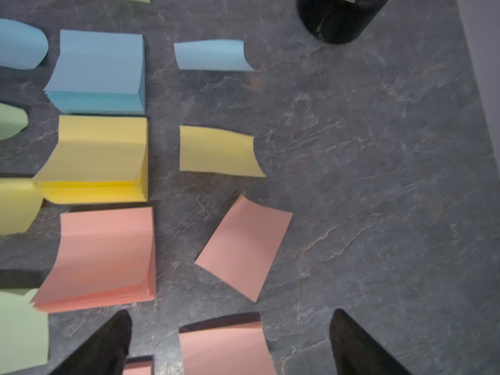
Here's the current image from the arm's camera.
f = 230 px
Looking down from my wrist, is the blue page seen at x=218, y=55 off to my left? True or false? True
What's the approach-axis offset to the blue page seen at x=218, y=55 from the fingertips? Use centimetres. Still 22.6 cm.
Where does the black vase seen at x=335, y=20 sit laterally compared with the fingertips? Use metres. Close to 0.115 m right.
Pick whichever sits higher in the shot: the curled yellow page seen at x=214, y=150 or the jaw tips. The curled yellow page seen at x=214, y=150 is higher in the shot.
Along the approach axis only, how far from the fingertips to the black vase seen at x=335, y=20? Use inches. Roughly 9.5 in ahead of the tips.
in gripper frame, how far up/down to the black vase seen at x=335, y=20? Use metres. It's 0.138 m up.
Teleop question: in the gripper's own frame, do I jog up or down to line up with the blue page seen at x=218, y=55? It's up in the gripper's frame.
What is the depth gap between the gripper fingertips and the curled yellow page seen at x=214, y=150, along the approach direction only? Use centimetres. 16.3 cm along the approach axis.
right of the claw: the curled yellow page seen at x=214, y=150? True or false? False
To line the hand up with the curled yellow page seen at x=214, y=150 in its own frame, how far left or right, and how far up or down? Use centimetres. It's 1.6 cm left and 2.4 cm up.
